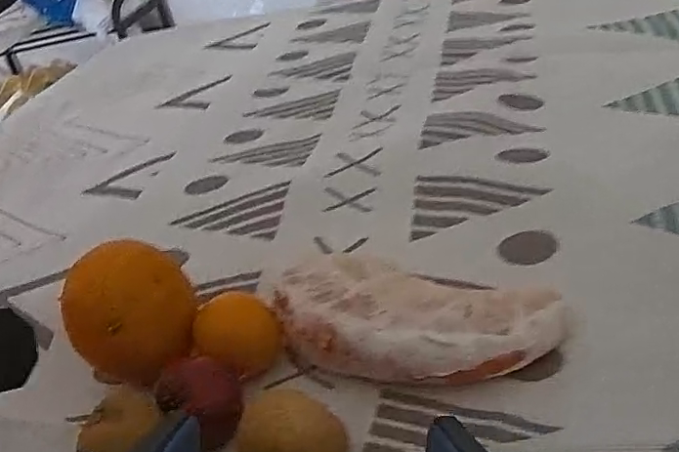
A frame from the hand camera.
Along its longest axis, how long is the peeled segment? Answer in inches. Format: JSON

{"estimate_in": 3.2}

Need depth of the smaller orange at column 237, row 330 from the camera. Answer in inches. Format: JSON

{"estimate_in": 7.8}

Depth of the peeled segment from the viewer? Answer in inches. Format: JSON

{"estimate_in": 7.5}

